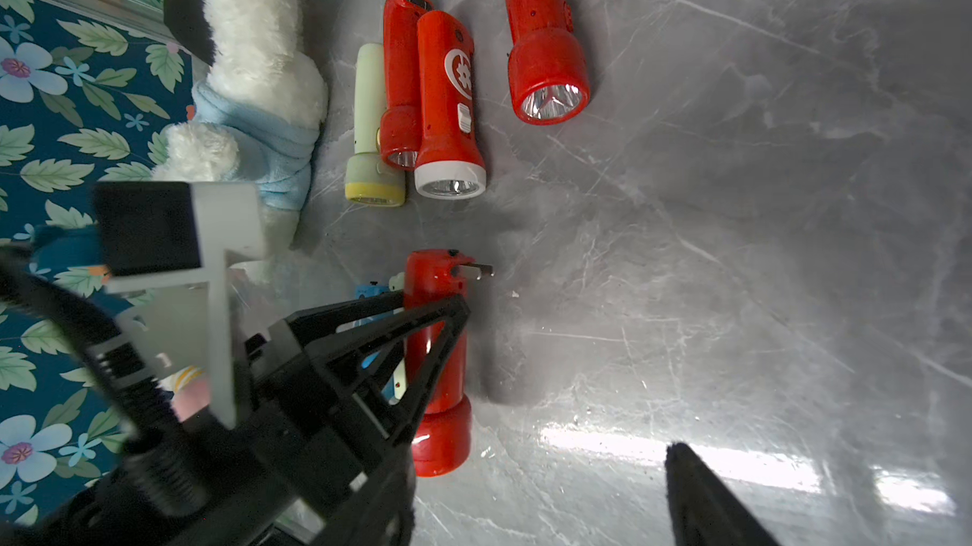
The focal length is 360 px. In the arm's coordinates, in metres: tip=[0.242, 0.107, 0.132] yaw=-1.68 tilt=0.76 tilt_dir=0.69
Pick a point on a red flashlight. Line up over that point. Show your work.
Red flashlight: pixel (405, 4)
Spot straight below the gripper: (662, 366)
Gap right in the image ~ -0.173 m
Gap up in the image ~ 0.233 m
Image right, in the arm's axes = (cos(yaw), sin(yaw)) = (cos(-1.68), sin(-1.68)) = (-0.109, -0.994)
Image up, in the arm's axes = (-sin(yaw), cos(yaw)) = (0.994, -0.109)
Move = gap right * image right + gap up * image up = -0.173 * (-0.109, -0.994) + 0.233 * (0.994, -0.109) = (0.250, 0.147) m
Target = tip + move = (0.242, 0.107) + (0.250, 0.147) = (0.492, 0.254) m
Distance to move = sqrt(0.250**2 + 0.147**2) = 0.290 m
Lined up before moving (within 0.02 m)? 0.290 >= 0.02, so no
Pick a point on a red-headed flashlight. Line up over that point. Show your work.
Red-headed flashlight: pixel (448, 169)
Spot straight below the gripper: (662, 366)
Gap right in the image ~ -0.122 m
Gap up in the image ~ 0.109 m
Image right, in the arm's axes = (cos(yaw), sin(yaw)) = (cos(-1.68), sin(-1.68)) = (-0.109, -0.994)
Image up, in the arm's axes = (-sin(yaw), cos(yaw)) = (0.994, -0.109)
Move = gap right * image right + gap up * image up = -0.122 * (-0.109, -0.994) + 0.109 * (0.994, -0.109) = (0.122, 0.109) m
Target = tip + move = (0.242, 0.107) + (0.122, 0.109) = (0.364, 0.216) m
Distance to move = sqrt(0.122**2 + 0.109**2) = 0.164 m
Lined up before moving (within 0.02 m)? 0.164 >= 0.02, so no
